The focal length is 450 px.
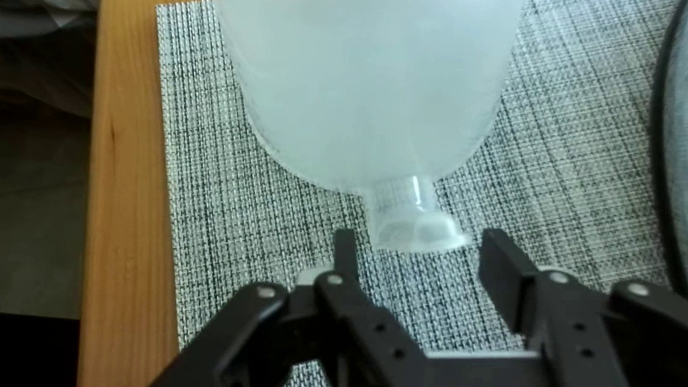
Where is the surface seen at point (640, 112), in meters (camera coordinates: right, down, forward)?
(0.140, -0.039, 0.214)

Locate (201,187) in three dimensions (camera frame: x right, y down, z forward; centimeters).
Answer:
(-6.9, -0.3, 21.5)

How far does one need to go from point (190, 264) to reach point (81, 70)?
2.291ft

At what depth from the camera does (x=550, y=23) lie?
0.233 m

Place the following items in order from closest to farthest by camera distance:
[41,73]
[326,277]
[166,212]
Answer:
[326,277]
[166,212]
[41,73]

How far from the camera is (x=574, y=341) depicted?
0.091 meters

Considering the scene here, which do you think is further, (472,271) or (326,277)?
(472,271)

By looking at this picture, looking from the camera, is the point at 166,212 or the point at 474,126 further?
the point at 166,212

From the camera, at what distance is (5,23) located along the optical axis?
1.860ft

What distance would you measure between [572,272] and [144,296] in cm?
18.9

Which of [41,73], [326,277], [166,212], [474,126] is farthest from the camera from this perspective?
[41,73]

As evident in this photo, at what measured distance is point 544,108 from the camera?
0.713 ft

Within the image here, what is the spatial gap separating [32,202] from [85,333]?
82.9cm

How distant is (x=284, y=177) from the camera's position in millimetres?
214

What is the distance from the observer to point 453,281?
193mm

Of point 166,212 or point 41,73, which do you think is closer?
point 166,212

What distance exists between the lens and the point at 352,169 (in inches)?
7.40

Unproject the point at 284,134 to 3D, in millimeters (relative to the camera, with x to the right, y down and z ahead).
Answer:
(-25, -24, 184)

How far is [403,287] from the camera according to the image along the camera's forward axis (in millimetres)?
194

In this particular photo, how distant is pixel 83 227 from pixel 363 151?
2.745 ft

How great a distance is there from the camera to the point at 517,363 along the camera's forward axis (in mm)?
94

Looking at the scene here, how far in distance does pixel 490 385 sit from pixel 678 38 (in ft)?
0.677

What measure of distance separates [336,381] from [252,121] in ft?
0.453
